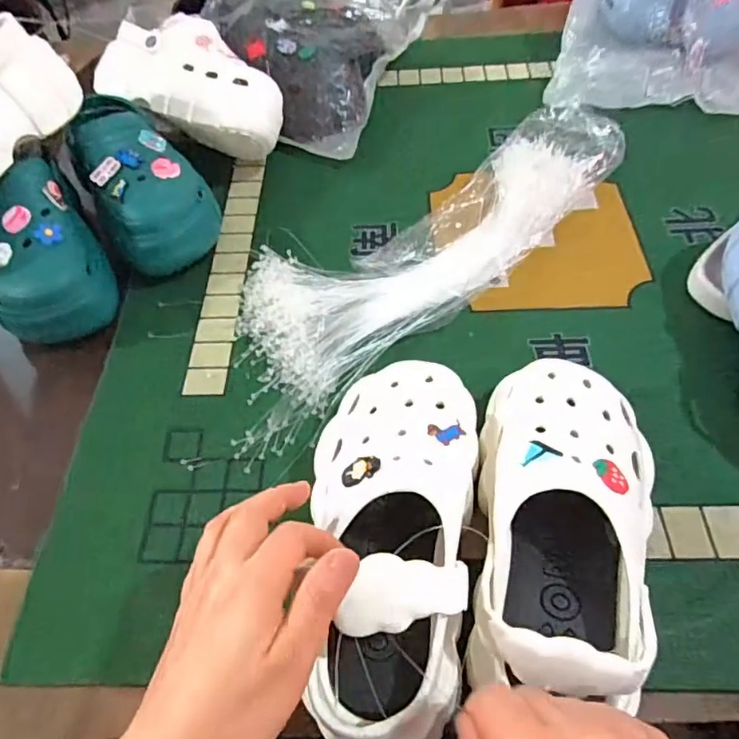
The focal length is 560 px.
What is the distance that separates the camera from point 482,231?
0.581m

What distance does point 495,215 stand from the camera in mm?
589

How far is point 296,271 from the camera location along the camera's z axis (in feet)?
1.805

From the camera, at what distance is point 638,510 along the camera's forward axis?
366 mm

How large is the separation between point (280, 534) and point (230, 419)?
0.726 ft

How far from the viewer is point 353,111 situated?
70.1 centimetres

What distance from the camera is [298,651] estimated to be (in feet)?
0.829

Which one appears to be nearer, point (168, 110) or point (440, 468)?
point (440, 468)

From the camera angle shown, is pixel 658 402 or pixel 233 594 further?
pixel 658 402

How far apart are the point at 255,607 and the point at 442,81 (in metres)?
0.756

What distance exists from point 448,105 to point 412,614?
0.671 meters

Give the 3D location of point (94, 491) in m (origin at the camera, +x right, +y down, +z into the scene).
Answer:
(-0.225, 0.100, 0.460)

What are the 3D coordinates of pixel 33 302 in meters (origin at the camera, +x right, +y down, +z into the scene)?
(-0.302, -0.060, 0.506)

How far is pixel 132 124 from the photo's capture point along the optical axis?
0.597 metres

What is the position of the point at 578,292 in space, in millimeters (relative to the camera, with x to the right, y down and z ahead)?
(208, -76, 557)

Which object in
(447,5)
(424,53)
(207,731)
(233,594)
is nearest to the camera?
(207,731)

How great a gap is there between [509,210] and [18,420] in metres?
0.518

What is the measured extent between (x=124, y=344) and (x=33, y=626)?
24.8 centimetres

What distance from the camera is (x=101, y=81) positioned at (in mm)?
668

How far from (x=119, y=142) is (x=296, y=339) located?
0.900 ft

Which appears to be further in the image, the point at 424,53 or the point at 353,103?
the point at 424,53

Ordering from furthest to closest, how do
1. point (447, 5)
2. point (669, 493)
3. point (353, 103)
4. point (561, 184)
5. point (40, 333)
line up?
point (447, 5) → point (353, 103) → point (561, 184) → point (40, 333) → point (669, 493)

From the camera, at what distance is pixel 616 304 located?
1.777ft
